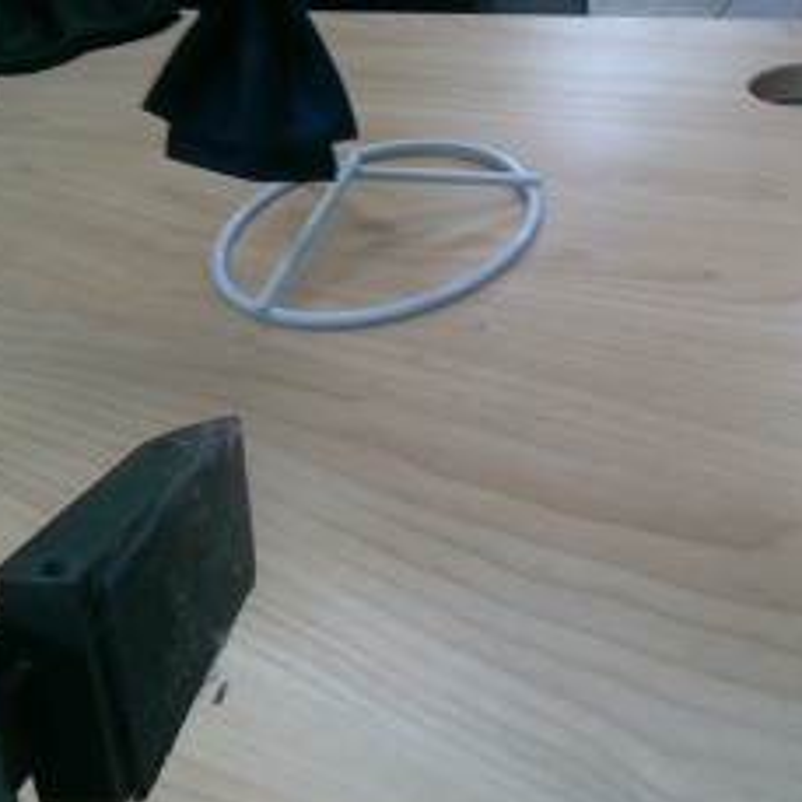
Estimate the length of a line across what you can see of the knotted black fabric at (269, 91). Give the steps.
Actual size ~ 4.7 cm
Opposite edges: (152, 91), (344, 91)
Apparent size = 344 - 152 = 192 px
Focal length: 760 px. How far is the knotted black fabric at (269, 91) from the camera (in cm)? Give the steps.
Distance from the camera = focal length * actual size / apparent size = 760 * 4.7 / 192 = 18.6 cm
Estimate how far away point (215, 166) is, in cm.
19.8
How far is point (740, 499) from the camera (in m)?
0.194
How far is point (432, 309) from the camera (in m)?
0.267
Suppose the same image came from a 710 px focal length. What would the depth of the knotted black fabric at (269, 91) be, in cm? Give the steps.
Distance from the camera = focal length * actual size / apparent size = 710 * 4.7 / 192 = 17.4 cm
